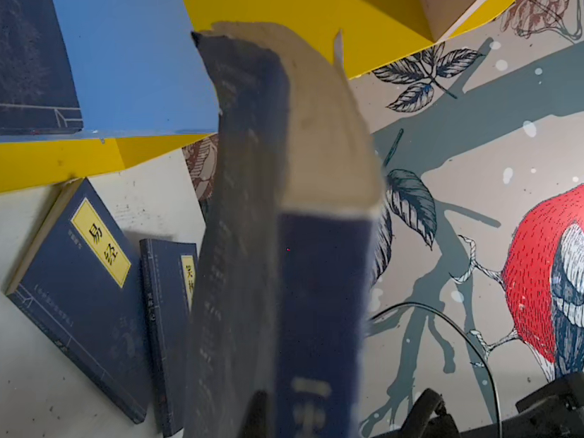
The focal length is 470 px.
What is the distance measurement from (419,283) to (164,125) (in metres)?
0.56

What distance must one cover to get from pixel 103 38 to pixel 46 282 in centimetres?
19.6

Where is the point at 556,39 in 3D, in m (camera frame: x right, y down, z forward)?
(0.415, -0.264, 0.714)

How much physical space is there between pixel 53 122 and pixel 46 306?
0.704 ft

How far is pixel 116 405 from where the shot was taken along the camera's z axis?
0.47m

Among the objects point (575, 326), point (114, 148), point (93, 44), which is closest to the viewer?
point (93, 44)

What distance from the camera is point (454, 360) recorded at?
2.685 ft

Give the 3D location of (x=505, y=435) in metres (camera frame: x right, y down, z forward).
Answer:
(0.179, 0.165, 0.433)

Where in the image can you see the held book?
[279, 273]

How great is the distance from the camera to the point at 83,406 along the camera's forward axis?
423 millimetres

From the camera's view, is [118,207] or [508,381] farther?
[508,381]

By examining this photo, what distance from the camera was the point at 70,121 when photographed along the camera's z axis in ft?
0.79

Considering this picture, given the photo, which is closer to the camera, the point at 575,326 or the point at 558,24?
the point at 558,24

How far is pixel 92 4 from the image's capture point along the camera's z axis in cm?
31.1

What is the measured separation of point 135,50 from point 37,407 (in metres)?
0.26

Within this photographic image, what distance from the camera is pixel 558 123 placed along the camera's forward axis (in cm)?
73.0

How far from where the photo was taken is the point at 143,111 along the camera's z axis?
34.4 cm

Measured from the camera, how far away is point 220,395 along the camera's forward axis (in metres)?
0.13
